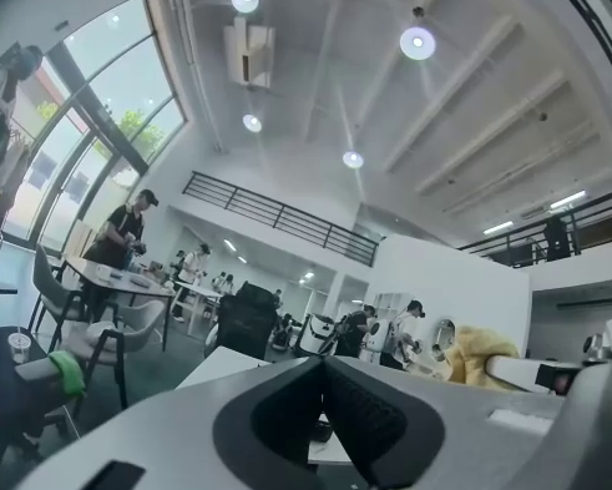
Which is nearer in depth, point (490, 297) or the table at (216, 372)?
table at (216, 372)

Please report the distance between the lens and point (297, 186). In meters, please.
5.70

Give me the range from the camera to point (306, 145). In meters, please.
6.09

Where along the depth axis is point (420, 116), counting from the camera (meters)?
3.94

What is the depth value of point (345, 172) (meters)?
6.03

